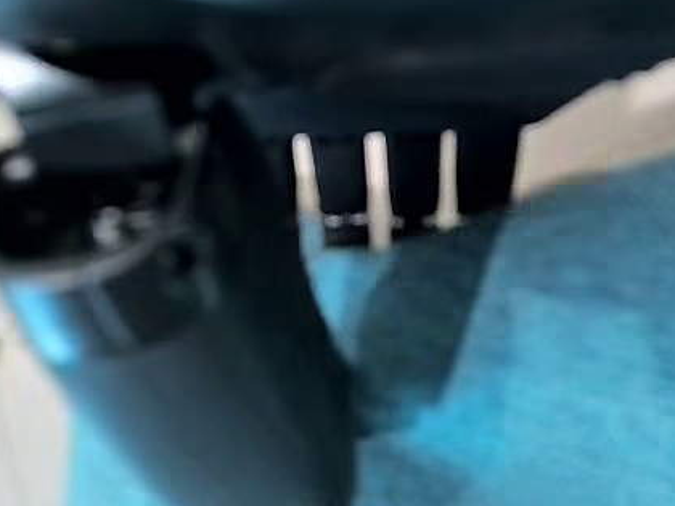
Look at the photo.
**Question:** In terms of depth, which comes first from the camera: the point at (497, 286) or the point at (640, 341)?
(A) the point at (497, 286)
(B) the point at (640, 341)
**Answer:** B

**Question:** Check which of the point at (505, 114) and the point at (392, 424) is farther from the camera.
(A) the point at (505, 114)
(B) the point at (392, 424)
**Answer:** B

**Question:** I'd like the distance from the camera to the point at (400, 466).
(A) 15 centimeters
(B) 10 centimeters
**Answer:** B

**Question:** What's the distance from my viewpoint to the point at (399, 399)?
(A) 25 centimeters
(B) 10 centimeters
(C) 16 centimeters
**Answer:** B

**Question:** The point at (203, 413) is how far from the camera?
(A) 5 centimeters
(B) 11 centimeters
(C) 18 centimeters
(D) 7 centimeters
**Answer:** D

